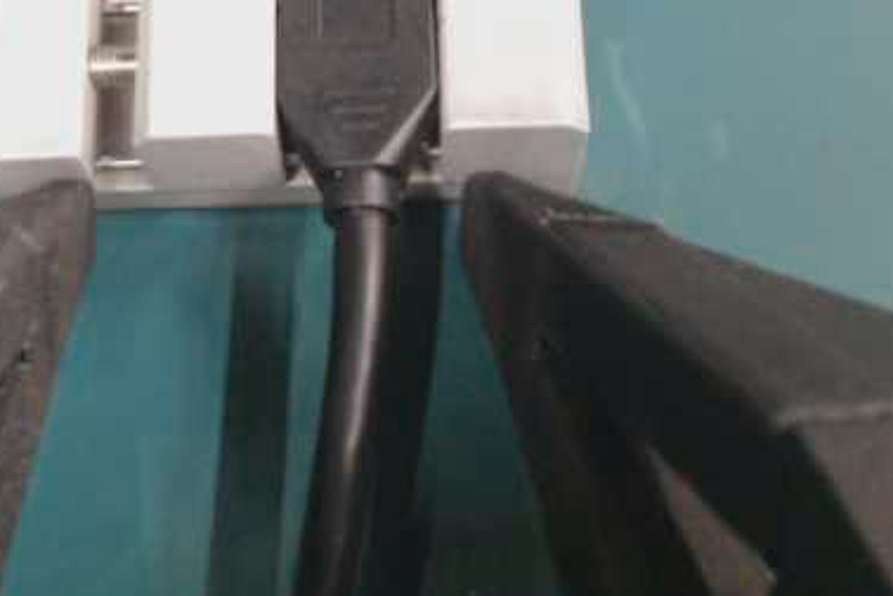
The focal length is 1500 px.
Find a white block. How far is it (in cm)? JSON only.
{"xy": [511, 39], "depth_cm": 14.1}
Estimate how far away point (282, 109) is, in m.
0.142
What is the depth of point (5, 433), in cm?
12.9
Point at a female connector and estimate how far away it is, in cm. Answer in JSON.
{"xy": [355, 39], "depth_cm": 14.4}
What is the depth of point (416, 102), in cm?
13.9
